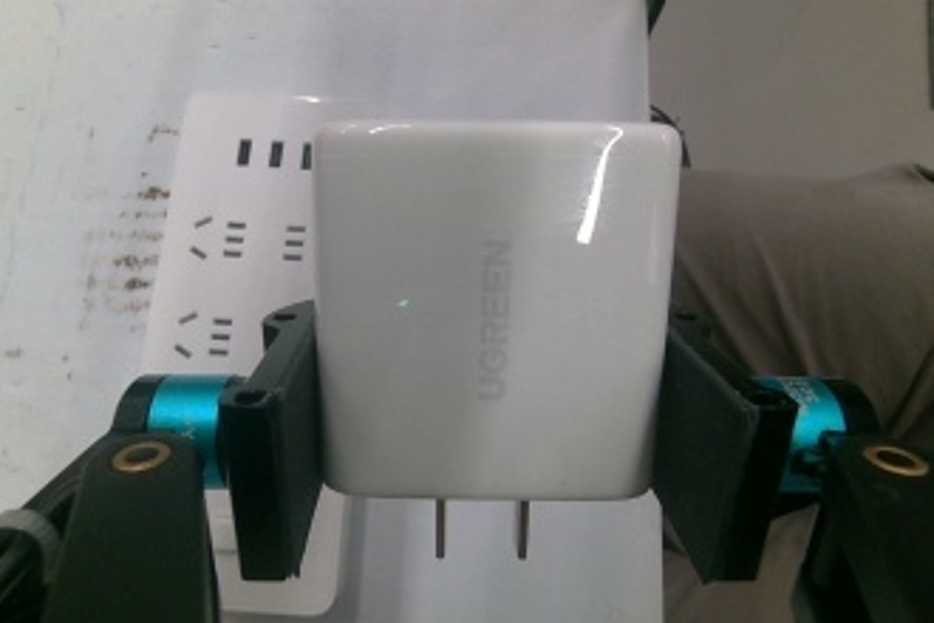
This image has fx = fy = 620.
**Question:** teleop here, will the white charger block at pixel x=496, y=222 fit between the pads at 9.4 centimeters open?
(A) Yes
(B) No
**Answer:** A

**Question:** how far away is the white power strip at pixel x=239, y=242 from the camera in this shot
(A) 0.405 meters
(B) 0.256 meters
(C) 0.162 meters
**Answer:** B

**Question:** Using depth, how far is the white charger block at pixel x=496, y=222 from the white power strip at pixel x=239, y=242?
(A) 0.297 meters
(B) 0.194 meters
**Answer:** B

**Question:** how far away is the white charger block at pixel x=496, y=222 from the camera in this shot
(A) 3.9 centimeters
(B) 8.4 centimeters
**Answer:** B

